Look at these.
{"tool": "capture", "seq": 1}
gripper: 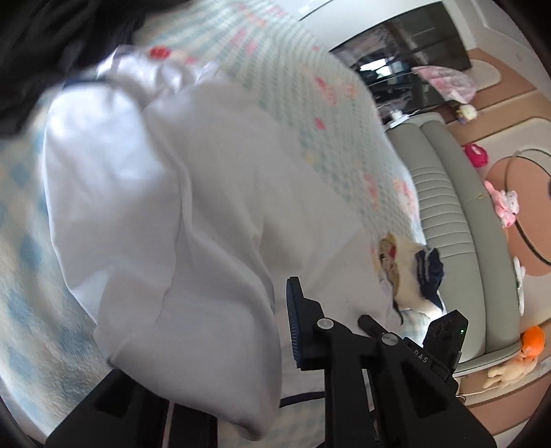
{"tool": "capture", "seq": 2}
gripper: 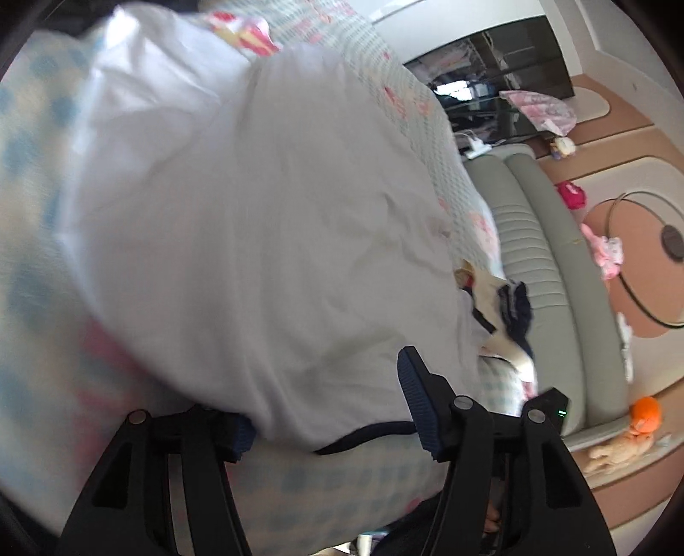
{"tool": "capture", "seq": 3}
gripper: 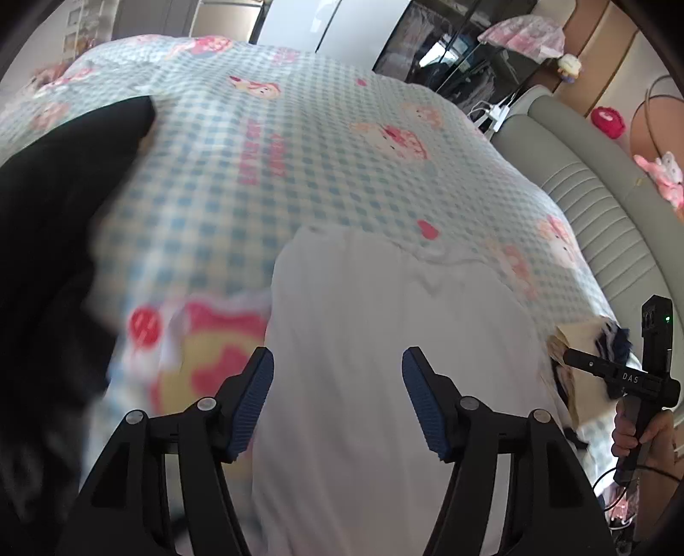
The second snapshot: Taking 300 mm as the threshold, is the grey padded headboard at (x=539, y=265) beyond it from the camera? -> yes
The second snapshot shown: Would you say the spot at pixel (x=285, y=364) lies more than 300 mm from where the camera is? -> no
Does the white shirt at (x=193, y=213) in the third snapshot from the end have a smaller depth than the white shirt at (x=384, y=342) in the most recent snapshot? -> yes
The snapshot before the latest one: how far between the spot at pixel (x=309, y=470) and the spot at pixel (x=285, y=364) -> about 58 mm
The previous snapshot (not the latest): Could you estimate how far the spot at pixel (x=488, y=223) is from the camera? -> about 825 mm
